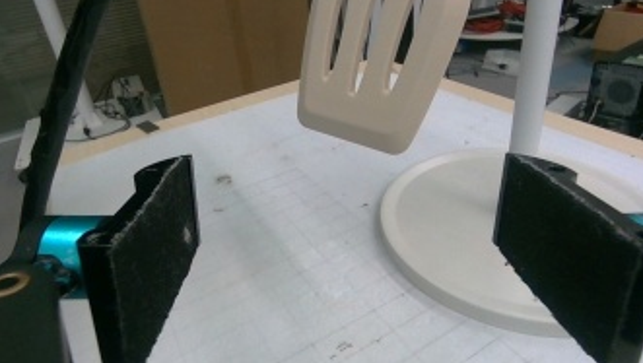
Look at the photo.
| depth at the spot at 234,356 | 0.26 meters |
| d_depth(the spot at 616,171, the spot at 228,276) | 0.07 meters |
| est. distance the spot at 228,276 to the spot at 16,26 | 2.65 meters |
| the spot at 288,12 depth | 2.04 meters |
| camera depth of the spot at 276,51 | 2.10 meters |
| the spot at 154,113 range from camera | 2.22 meters |
